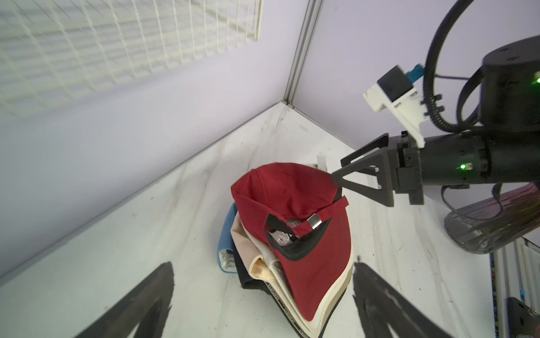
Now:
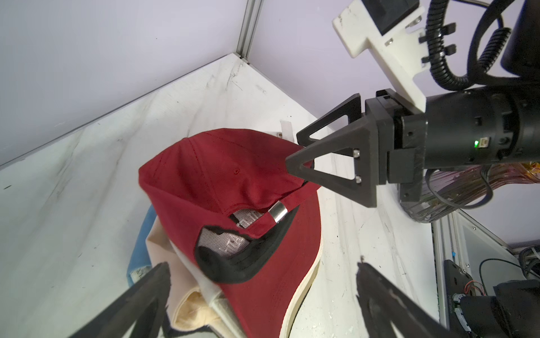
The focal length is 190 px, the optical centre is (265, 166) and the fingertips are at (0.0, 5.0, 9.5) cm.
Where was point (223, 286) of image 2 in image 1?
[277, 255]
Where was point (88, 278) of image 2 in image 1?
[191, 257]
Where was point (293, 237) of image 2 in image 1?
[326, 243]
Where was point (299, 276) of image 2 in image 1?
[333, 275]
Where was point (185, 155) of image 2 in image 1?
[253, 179]
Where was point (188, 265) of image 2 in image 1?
[256, 242]
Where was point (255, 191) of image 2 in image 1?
[297, 206]
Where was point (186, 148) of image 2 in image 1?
[253, 175]
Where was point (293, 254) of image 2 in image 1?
[327, 255]
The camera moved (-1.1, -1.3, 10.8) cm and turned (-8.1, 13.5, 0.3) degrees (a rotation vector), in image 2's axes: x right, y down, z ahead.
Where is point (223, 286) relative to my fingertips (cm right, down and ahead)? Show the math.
Same point in image 1: (277, 255)
Lens distortion: small
With the camera's turn undone = (277, 255) rotated by (8.1, -13.5, -0.3) degrees = (233, 225)
Disparity in y = 225 − 286 = -61 px
Pixels from centre = 225 − 166 = 59 px
Depth = (focal length × move down − pixels from centre × move ahead) ÷ disparity = (190 × (-1.3) − 59 × 10.8) ÷ (-61) = (-247 − 637.2) ÷ (-61) = -884.2 ÷ (-61) = 14.5 cm
Right of the camera ≈ -3.2 cm
Down from the camera ≈ 8.5 cm
Offset = (right, down, depth) − fingertips = (-3.2, 8.5, 14.5) − (0.0, 5.0, 9.5) = (-3.2, 3.5, 5.0) cm
Between the fingers? no
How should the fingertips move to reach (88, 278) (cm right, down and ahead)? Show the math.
Same point in image 1: (191, 257)
Lens distortion: small
With the camera's turn undone = (191, 257) rotated by (8.1, -13.5, -0.3) degrees = (140, 236)
Disparity in x = 140 − 88 = 52 px
Pixels from centre = 140 − 265 = -125 px
Depth = (focal length × move right − pixels from centre × move ahead) ÷ disparity = (190 × (-1.1) − (-125) × 10.8) ÷ 52 = (-209 − (-1350)) ÷ 52 = 1141 ÷ 52 = 21.9 cm
Right of the camera ≈ -20.5 cm
Down from the camera ≈ 12.2 cm
Offset = (right, down, depth) − fingertips = (-20.5, 12.2, 21.9) − (0.0, 5.0, 9.5) = (-20.5, 7.2, 12.4) cm
Between the fingers? no
